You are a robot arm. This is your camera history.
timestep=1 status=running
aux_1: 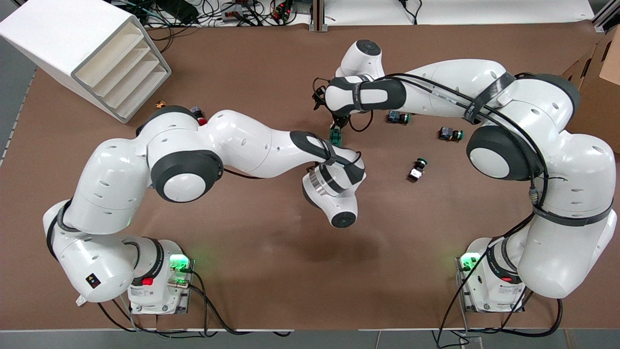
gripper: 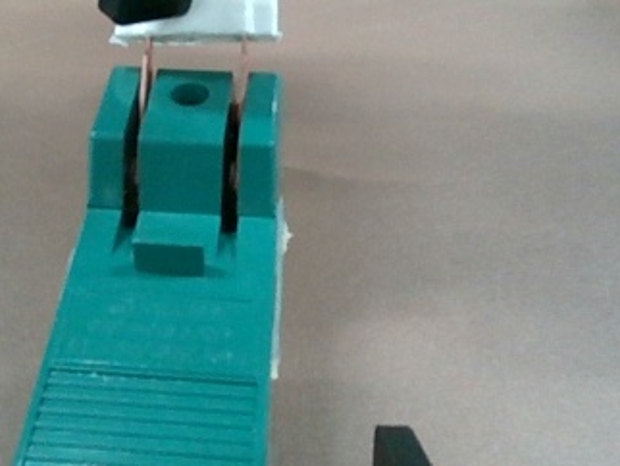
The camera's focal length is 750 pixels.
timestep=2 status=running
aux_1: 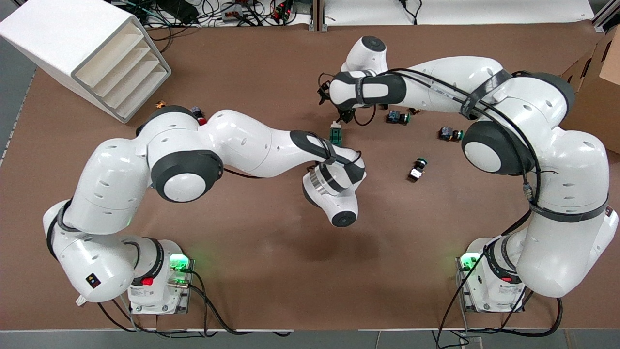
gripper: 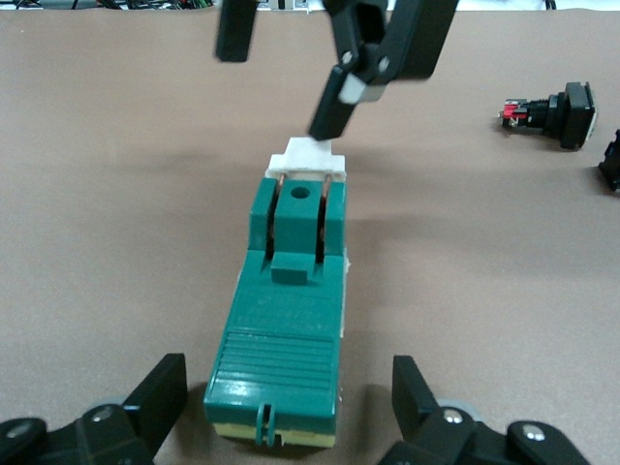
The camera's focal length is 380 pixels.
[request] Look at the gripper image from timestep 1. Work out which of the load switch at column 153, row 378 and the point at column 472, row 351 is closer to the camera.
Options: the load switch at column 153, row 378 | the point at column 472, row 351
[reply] the load switch at column 153, row 378
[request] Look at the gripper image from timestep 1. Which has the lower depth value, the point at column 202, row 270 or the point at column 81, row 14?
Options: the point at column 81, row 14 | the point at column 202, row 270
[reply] the point at column 202, row 270
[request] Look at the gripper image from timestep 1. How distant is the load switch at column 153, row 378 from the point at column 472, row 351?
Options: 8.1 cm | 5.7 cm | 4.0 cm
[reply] 8.1 cm
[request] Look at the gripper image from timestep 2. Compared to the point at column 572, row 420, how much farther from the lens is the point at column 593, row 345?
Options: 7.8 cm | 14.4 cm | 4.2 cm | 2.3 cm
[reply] 2.3 cm
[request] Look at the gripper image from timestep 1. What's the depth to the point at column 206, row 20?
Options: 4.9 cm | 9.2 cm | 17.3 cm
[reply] 17.3 cm
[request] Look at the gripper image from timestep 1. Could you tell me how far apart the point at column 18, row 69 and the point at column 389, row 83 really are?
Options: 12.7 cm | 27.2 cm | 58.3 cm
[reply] 12.7 cm
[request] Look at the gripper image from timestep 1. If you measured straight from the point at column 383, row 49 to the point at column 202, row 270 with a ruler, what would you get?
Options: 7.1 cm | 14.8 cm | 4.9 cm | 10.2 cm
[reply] 14.8 cm
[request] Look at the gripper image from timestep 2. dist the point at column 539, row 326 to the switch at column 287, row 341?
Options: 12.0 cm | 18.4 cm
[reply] 12.0 cm
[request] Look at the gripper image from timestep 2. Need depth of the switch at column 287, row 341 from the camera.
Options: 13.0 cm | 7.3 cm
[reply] 13.0 cm
